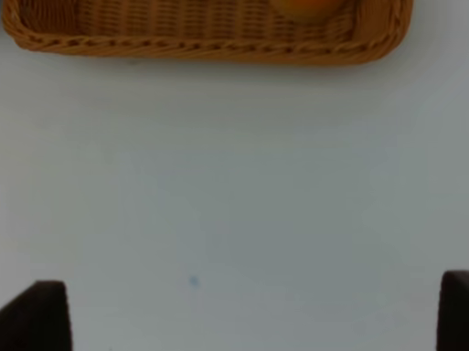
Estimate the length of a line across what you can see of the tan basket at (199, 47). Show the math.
Physical size ~ 29.3 cm
Edge pixels: (3, 3), (412, 3)
Apparent size = 412 - 3 = 409 px
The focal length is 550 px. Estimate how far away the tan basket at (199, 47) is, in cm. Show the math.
Distance from the camera = focal length * physical size / apparent size = 550 * 29.3 / 409 = 39.4 cm
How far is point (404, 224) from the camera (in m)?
0.402
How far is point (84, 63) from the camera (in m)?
0.466
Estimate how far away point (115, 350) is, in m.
0.407
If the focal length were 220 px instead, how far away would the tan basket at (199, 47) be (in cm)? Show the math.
Distance from the camera = focal length * physical size / apparent size = 220 * 29.3 / 409 = 15.8 cm
